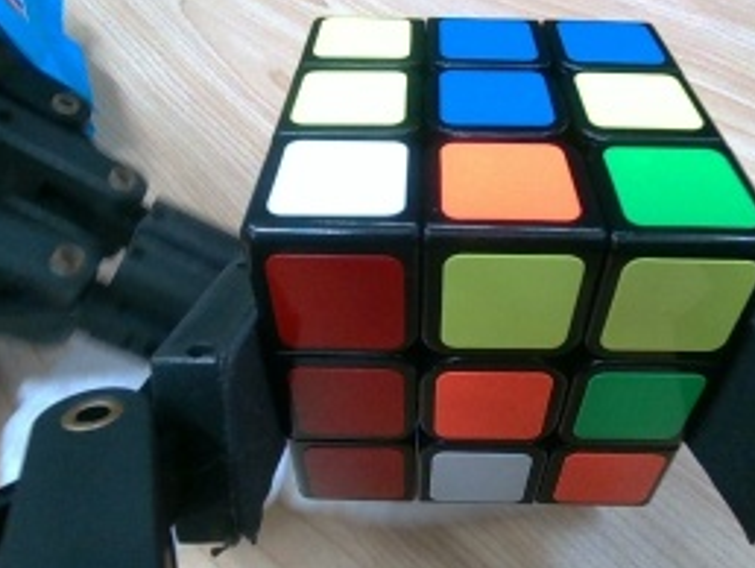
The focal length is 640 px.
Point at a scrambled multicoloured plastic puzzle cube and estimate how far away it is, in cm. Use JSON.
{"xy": [516, 244], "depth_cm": 5.9}
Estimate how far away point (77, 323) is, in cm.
10.8
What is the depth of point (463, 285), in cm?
6.2
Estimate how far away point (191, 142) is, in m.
0.24
